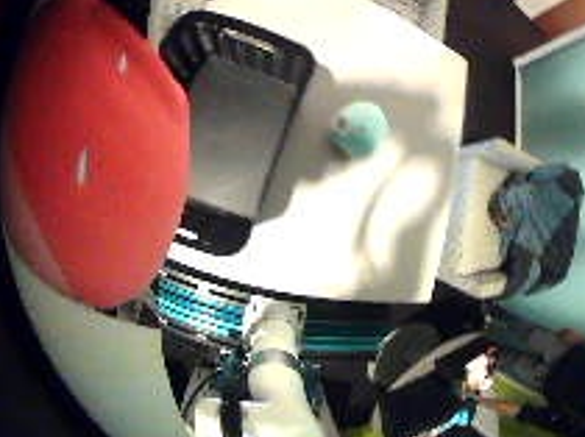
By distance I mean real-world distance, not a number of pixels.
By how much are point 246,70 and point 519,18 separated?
191.03 inches

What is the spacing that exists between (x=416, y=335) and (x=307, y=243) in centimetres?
147.6

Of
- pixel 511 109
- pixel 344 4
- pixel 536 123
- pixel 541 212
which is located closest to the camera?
pixel 344 4

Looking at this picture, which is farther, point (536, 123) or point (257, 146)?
point (536, 123)

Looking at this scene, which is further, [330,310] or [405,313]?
[405,313]

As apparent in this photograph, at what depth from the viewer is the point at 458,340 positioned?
2.772 ft

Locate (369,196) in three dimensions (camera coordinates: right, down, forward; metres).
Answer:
(0.170, -0.047, 0.453)

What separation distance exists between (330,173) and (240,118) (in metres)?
0.225

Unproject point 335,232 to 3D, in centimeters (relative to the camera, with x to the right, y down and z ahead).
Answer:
(9.2, 3.2, 46.1)

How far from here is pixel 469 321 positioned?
4.533 ft

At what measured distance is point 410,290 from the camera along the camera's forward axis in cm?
48.4

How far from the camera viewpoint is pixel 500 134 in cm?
121.8

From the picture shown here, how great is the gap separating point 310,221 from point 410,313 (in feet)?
4.507

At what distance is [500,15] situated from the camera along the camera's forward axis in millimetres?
980

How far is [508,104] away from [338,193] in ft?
8.191

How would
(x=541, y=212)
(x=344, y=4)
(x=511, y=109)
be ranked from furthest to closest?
(x=511, y=109)
(x=541, y=212)
(x=344, y=4)

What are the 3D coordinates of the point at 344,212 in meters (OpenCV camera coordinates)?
(0.111, -0.010, 0.456)

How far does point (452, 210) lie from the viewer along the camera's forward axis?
2.998ft

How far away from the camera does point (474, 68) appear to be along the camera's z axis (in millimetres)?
1143

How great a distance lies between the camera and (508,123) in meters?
1.197

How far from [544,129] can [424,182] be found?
214.5cm

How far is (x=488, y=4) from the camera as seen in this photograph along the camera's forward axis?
968 millimetres

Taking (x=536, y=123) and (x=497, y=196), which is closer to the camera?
(x=497, y=196)
